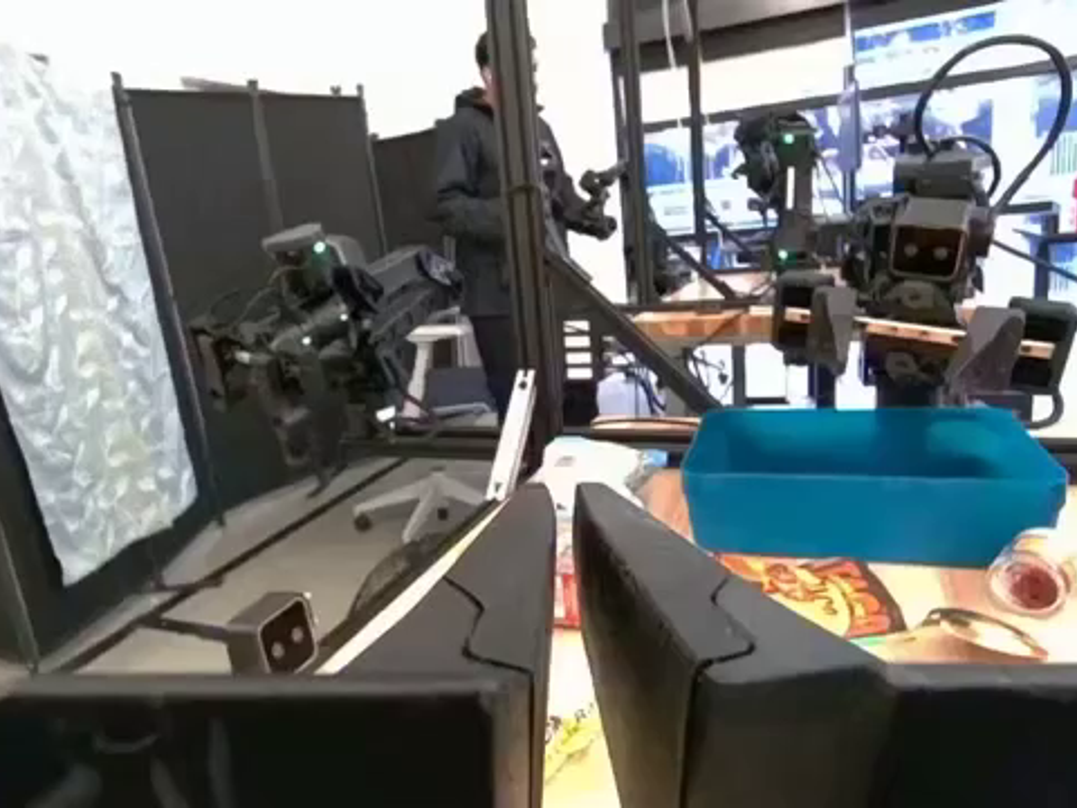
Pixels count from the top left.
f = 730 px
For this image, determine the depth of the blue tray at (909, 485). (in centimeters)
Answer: It's 48.1 centimeters away.
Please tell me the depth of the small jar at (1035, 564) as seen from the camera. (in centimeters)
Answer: Roughly 43.1 centimeters from the viewpoint.
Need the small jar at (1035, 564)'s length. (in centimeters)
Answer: Somewhere around 5.7 centimeters.
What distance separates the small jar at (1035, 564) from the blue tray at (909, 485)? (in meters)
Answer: Best guess: 0.081 meters.
